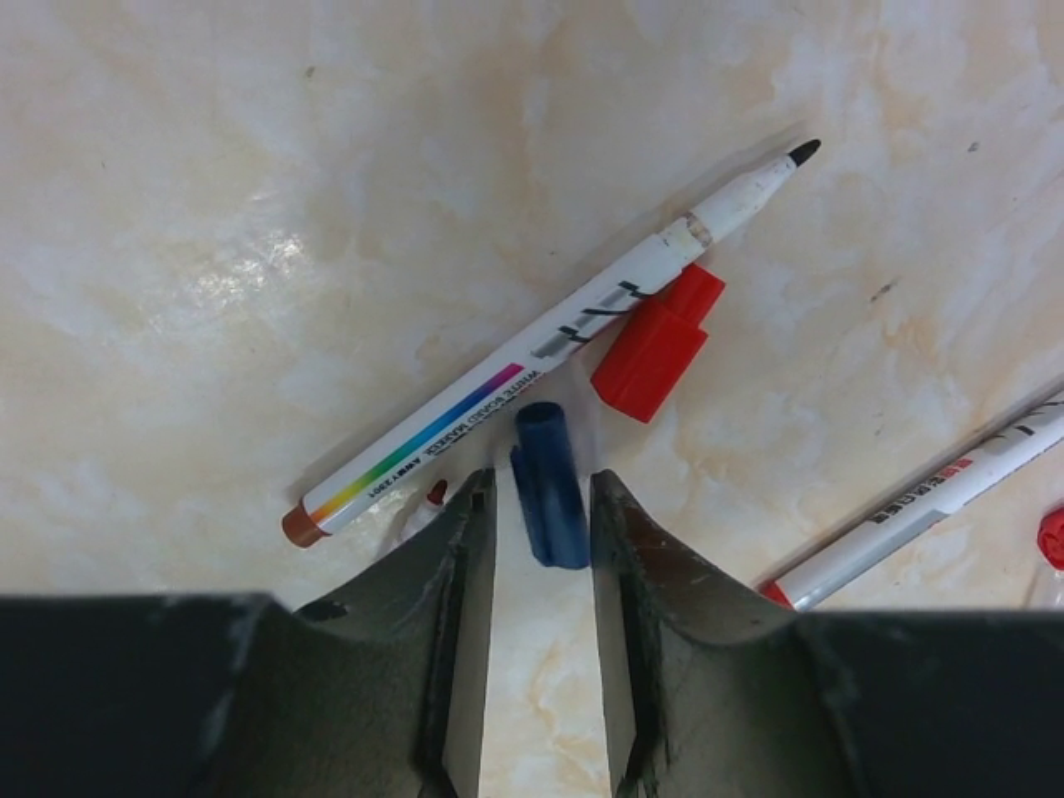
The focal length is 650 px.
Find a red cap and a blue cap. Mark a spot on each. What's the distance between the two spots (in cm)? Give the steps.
Red cap: at (659, 344), depth ≈ 13.3 cm
Blue cap: at (549, 507), depth ≈ 14.5 cm
Offset in the image plane ≈ 4.2 cm
Depth offset = 14.5 - 13.3 = 1.2 cm
Total distance = sqrt(offset in the image plane^2 + depth offset^2) = sqrt(4.2^2 + 1.2^2) = 4.4 cm
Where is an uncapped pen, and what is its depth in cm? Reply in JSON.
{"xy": [549, 358], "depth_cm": 13.1}
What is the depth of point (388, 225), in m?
0.124
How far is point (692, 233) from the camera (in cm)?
12.7
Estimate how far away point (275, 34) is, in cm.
10.8
